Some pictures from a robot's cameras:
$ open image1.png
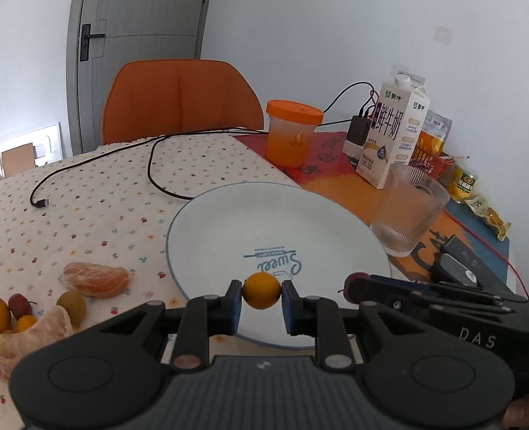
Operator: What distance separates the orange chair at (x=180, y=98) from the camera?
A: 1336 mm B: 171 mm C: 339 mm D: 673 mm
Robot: D: 673 mm
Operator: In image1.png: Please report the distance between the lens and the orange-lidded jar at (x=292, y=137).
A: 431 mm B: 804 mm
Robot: A: 431 mm
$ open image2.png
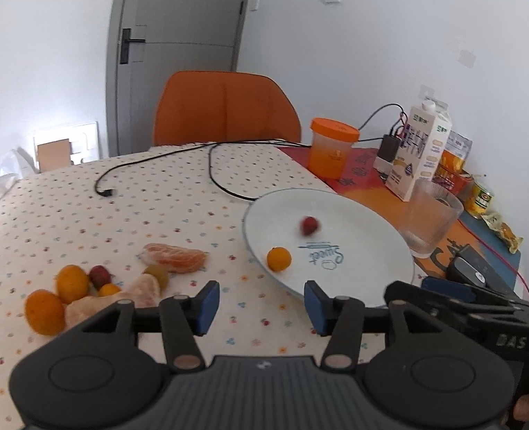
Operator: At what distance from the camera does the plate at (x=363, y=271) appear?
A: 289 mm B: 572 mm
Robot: A: 289 mm
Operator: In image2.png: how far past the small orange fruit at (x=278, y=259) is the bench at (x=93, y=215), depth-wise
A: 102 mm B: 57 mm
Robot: B: 57 mm
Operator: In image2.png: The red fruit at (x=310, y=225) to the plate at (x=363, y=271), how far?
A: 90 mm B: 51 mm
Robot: A: 90 mm
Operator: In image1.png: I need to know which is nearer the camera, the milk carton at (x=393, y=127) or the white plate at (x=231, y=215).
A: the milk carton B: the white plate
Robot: B: the white plate
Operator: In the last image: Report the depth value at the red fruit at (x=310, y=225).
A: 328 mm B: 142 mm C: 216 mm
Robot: A: 328 mm
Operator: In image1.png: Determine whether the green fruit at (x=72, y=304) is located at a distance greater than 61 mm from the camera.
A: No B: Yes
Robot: B: Yes
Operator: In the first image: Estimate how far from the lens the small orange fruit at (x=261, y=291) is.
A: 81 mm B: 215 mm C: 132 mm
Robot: C: 132 mm
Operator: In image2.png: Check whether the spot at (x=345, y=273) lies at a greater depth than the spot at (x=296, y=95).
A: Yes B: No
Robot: B: No
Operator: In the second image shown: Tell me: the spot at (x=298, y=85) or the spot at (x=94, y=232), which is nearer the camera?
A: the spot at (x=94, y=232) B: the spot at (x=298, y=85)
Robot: A: the spot at (x=94, y=232)
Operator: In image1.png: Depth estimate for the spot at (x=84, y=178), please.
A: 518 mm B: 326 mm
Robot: B: 326 mm
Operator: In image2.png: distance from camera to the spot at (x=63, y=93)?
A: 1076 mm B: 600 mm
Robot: A: 1076 mm
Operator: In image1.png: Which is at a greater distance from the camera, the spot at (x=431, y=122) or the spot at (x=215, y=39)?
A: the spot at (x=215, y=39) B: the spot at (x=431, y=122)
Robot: A: the spot at (x=215, y=39)
